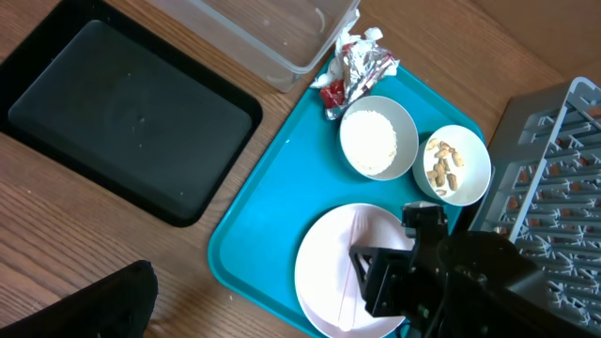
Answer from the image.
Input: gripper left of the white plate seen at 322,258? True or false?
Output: True
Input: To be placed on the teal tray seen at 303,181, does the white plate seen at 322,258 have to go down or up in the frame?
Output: up
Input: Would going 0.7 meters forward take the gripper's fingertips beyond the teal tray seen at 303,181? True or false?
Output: True
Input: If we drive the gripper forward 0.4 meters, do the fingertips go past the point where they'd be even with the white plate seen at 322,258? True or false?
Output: True
